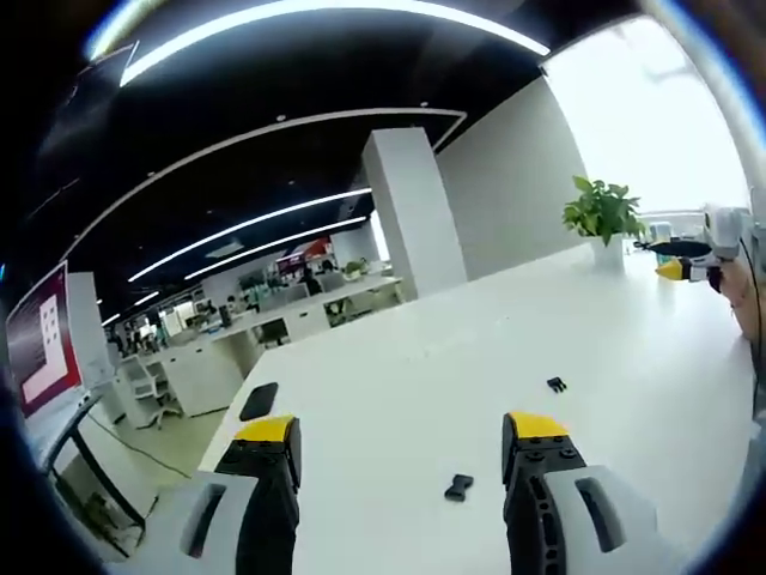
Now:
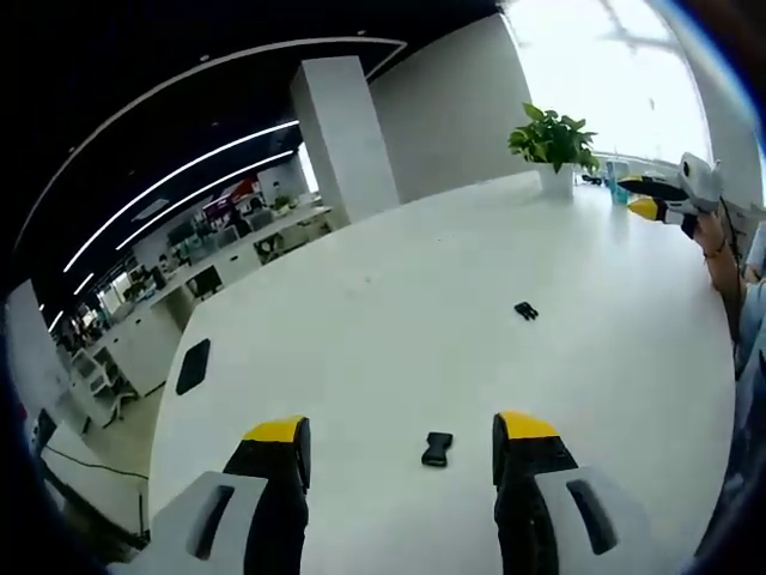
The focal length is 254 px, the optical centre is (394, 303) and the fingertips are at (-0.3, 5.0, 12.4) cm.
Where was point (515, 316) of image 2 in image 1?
[546, 389]
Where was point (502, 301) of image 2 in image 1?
[538, 375]
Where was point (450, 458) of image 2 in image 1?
[469, 495]
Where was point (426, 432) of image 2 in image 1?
[452, 474]
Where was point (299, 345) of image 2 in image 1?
[358, 401]
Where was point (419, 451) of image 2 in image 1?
[443, 488]
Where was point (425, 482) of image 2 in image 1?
[443, 511]
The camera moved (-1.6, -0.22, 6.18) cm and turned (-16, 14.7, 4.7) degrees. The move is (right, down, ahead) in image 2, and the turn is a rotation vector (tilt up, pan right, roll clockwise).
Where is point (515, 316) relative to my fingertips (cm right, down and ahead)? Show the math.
Same point in image 1: (546, 389)
Lens distortion: too large to triangulate
Depth ~ 27.9 cm
Right of the camera ~ 14.5 cm
Down from the camera ~ 1.6 cm
From the fingertips = (right, down, depth) - fingertips = (14.5, 1.6, 27.9) - (-0.3, 5.0, 12.4) = (14.8, -3.4, 15.5) cm
Would closing now pinch that exact spot? no
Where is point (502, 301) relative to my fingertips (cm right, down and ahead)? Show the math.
Same point in image 1: (538, 375)
Lens distortion: too large to triangulate
Depth ~ 31.1 cm
Right of the camera ~ 14.1 cm
Down from the camera ~ -0.3 cm
From the fingertips = (right, down, depth) - fingertips = (14.1, -0.3, 31.1) - (-0.3, 5.0, 12.4) = (14.4, -5.3, 18.7) cm
Would closing now pinch that exact spot? no
